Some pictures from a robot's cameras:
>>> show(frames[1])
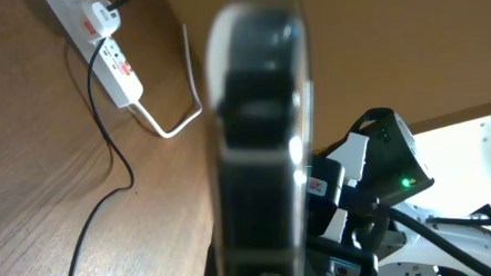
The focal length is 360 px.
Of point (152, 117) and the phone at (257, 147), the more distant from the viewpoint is point (152, 117).
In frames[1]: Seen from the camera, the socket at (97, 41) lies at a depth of fifty-two centimetres.
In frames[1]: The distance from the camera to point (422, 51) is eighty-two centimetres.
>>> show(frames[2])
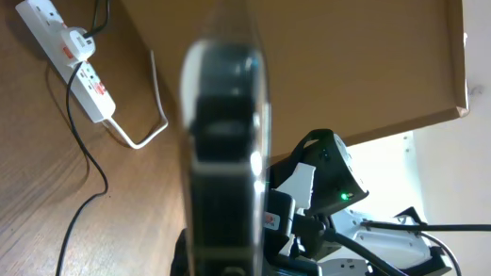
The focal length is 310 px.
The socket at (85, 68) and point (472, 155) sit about three hundred twenty-two centimetres from each other.
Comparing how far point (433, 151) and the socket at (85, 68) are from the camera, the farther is point (433, 151).
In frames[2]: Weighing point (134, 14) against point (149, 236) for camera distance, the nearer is point (149, 236).
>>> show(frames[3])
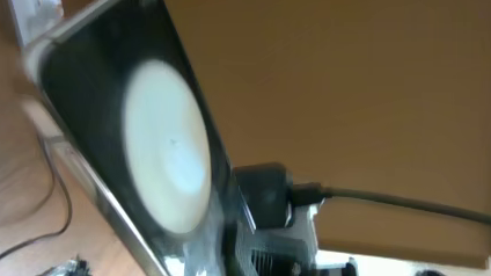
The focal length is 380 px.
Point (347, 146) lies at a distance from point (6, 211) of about sixty-five centimetres.
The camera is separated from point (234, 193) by seventeen centimetres.
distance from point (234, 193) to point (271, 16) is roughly sixty-eight centimetres
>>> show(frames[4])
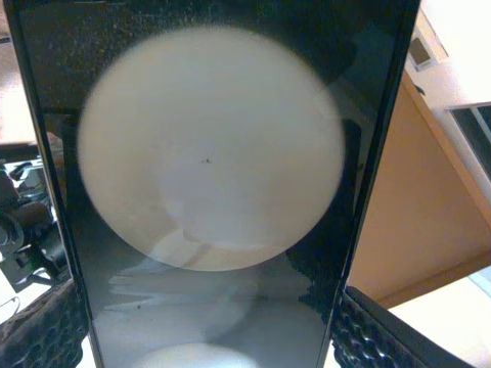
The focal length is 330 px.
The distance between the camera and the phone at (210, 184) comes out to seven centimetres.
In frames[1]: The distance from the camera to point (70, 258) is forty centimetres.
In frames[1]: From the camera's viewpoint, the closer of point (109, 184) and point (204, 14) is point (109, 184).
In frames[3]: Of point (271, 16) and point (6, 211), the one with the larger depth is point (271, 16).
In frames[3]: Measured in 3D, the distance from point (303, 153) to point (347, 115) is fourteen centimetres.
